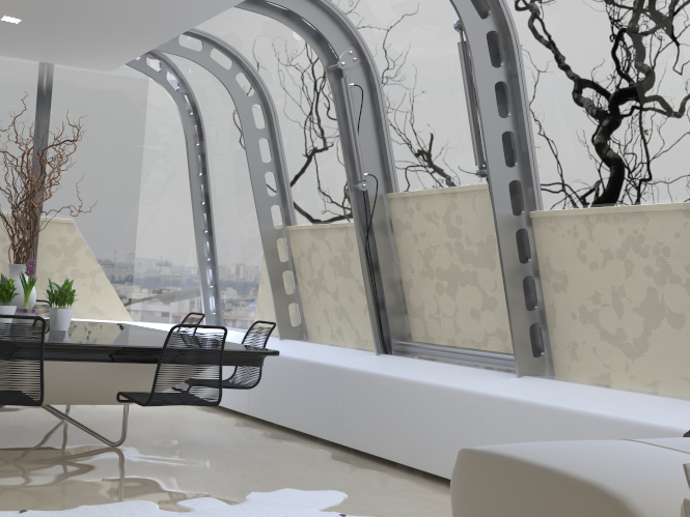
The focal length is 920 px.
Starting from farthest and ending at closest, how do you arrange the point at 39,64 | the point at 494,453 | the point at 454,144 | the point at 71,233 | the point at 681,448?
the point at 71,233
the point at 39,64
the point at 454,144
the point at 681,448
the point at 494,453

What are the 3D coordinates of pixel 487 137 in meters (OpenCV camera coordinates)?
(0.84, -0.71, 5.43)

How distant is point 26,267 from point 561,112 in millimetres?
3706

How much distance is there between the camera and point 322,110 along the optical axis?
743cm

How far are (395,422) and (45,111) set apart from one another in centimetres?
495

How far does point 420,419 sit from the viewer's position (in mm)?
5940

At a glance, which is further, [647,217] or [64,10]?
[64,10]

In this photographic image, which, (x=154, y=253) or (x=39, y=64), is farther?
(x=154, y=253)

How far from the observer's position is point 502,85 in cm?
560

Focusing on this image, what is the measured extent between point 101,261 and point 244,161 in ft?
6.47

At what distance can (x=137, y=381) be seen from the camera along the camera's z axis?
5.84 metres

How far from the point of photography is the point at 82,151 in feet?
30.1

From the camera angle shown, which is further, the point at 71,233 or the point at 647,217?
the point at 71,233

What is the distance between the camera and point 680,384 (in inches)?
192

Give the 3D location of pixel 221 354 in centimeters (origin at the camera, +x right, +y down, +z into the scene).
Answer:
(-70, 55, 524)

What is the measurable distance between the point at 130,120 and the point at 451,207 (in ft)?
14.1

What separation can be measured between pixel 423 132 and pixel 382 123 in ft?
1.49

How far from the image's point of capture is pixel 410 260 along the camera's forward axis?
6706 mm

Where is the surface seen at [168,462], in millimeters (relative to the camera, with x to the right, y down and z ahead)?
(-1118, 1297, 5828)

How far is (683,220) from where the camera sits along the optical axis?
4.64m

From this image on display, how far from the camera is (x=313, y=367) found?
7.14m

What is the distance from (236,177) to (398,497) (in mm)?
4520

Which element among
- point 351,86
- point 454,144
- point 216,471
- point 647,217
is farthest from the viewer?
point 351,86
